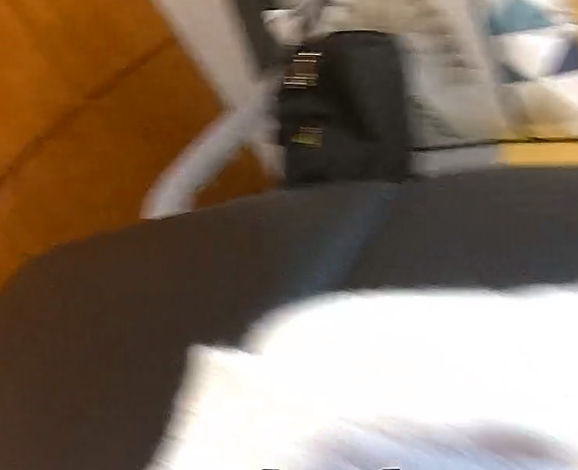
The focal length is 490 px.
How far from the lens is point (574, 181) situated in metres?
0.260

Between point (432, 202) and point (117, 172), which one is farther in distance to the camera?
point (117, 172)

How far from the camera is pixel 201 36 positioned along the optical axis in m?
1.399

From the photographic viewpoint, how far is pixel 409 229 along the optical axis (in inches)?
11.98

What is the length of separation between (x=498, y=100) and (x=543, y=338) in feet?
1.851

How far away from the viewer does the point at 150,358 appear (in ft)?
1.129

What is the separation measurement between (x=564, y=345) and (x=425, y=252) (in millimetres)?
132

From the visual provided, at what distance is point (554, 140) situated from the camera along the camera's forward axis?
0.623 meters

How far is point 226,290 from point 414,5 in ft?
1.737

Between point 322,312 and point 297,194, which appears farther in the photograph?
point 297,194

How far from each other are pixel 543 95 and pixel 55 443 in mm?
700

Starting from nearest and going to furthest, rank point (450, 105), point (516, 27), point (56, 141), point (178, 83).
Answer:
point (516, 27)
point (450, 105)
point (56, 141)
point (178, 83)

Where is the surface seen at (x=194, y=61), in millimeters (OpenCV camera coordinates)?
(-300, -564, 1451)

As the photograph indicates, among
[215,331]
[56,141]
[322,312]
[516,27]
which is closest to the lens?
[322,312]

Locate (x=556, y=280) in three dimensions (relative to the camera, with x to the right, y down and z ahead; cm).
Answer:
(13.0, 1.7, 21.1)

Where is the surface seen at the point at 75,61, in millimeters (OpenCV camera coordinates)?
(-559, -486, 1135)

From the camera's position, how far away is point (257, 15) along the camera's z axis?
1.004 metres

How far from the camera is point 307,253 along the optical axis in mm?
341

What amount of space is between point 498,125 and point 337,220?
43.2 cm

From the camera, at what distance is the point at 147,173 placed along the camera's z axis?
4.210 ft

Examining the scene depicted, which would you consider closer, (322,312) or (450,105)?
(322,312)

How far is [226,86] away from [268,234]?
4.020ft

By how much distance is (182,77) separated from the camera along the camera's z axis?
141.0cm
